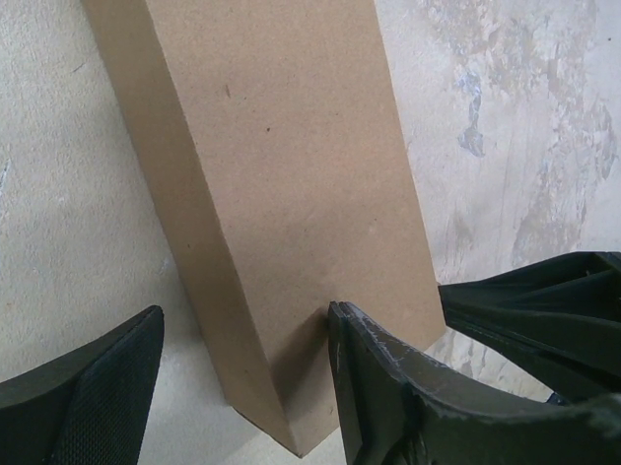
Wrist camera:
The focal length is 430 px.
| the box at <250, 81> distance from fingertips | 0.07 metres. |
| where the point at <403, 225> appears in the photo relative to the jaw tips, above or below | Above. |
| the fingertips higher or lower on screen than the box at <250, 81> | Lower. |
